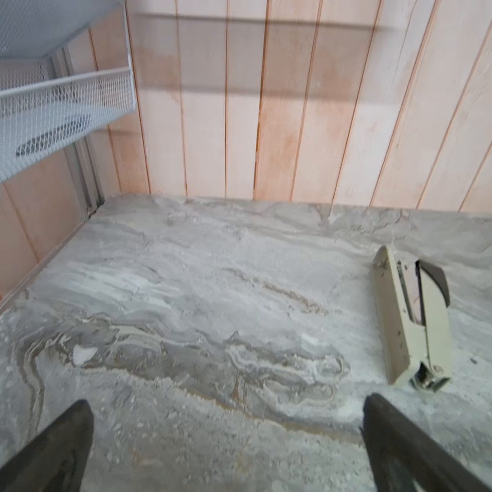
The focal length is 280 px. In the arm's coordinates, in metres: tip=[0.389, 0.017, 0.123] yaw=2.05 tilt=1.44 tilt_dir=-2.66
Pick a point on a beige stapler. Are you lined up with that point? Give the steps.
Beige stapler: pixel (413, 315)
Where the gripper would land, going straight down: below the picture
Offset right in the picture: about 0.171 m
Offset up in the picture: about 0.124 m
Picture right, in the arm's axes = (cos(yaw), sin(yaw)) = (cos(2.05), sin(2.05)) = (-0.461, 0.887)
Picture up, in the arm's axes = (-sin(yaw), cos(yaw)) = (-0.887, -0.461)
Move = offset right * picture right + offset up * picture up = 0.171 * (-0.461, 0.887) + 0.124 * (-0.887, -0.461) = (-0.189, 0.095) m
Goal = tip + move = (0.389, 0.017) + (-0.189, 0.095) = (0.200, 0.112) m
Length of the move = sqrt((-0.189)^2 + 0.095^2) = 0.212 m
Lined up (within 0.02 m)? 0.212 >= 0.02, so no
